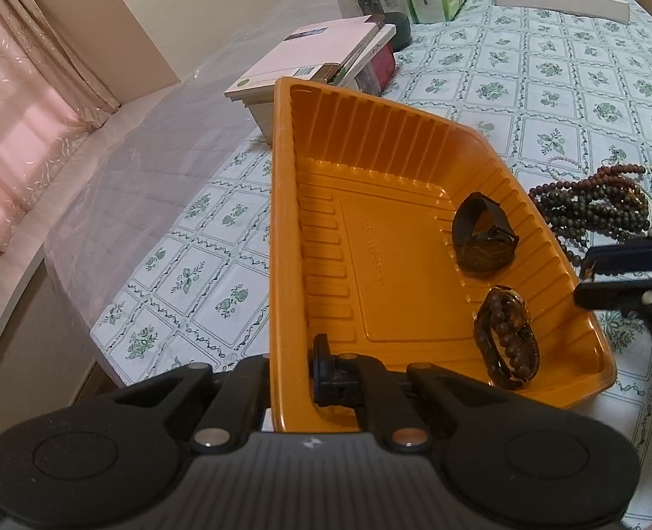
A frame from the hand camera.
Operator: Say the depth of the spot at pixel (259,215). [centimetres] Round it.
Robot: 40 cm.
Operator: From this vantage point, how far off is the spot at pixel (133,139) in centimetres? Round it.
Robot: 83 cm.
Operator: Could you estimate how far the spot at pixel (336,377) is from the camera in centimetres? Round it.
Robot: 11 cm.
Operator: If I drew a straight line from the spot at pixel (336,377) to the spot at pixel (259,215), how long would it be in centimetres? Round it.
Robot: 32 cm.
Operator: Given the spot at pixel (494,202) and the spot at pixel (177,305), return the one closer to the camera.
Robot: The spot at pixel (494,202).
